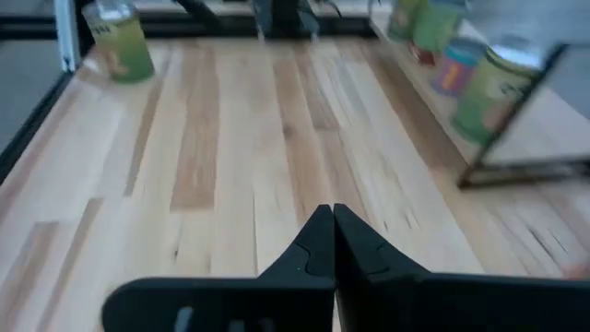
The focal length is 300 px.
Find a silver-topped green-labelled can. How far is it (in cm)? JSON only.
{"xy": [112, 17], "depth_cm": 40.6}
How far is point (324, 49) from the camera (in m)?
0.586
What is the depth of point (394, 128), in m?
0.435
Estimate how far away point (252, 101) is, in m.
0.462
